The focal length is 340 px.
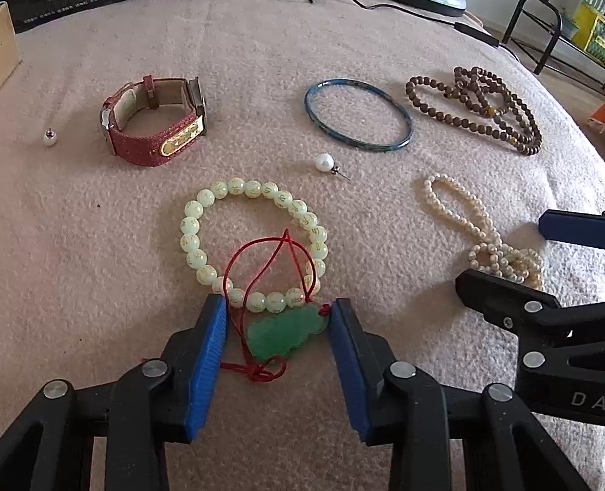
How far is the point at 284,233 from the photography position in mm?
140

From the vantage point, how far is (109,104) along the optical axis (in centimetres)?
14.4

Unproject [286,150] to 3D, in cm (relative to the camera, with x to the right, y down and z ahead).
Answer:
(-0.8, -4.8, 16.5)

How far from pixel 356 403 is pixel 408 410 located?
0.016 meters

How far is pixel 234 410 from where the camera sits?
10.2 centimetres

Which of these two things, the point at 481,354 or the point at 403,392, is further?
the point at 481,354

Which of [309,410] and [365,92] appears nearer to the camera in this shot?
[309,410]

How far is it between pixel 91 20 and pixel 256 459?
39.0 cm

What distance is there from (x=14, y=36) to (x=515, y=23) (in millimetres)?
2102

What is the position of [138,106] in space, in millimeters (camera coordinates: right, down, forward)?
(-94, -80, 166)

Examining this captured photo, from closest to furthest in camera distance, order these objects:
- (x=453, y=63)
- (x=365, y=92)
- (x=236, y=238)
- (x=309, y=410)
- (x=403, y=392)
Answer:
(x=403, y=392)
(x=309, y=410)
(x=236, y=238)
(x=365, y=92)
(x=453, y=63)

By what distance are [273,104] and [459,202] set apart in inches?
4.73

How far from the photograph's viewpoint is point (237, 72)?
0.198 meters

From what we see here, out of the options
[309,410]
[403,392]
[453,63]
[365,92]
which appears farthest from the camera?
[453,63]

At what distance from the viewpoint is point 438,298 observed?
0.137m

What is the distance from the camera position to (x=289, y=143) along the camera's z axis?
0.168 metres

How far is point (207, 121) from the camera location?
0.169 metres

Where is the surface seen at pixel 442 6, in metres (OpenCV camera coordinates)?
(0.209, -0.333, 0.360)

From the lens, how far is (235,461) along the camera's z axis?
0.093 metres

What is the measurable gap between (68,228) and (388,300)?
140mm

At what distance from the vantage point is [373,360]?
8.7 centimetres

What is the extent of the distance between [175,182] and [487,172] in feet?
0.597

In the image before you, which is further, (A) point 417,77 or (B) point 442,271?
(A) point 417,77
